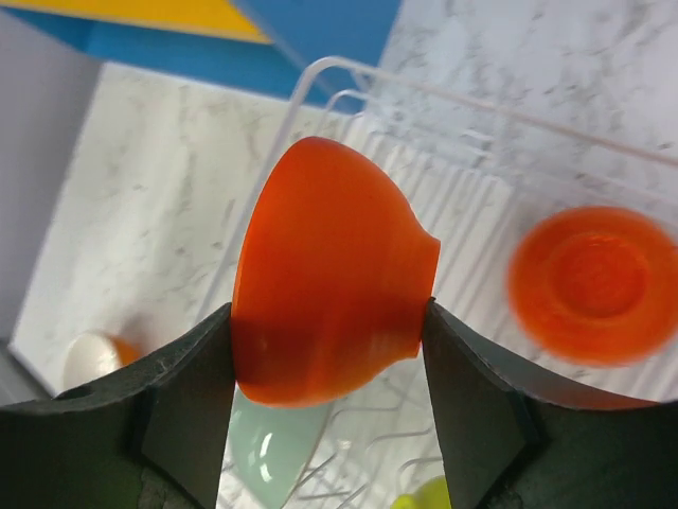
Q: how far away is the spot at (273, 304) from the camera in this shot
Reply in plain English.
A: Depth: 4.8 in.
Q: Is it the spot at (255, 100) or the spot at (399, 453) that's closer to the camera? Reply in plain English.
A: Looks like the spot at (399, 453).
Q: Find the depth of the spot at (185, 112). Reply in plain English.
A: Roughly 20.8 in from the viewpoint.
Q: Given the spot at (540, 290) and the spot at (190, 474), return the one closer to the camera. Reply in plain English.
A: Closer: the spot at (190, 474)
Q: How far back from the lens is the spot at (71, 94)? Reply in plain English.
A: 25.9 in from the camera.
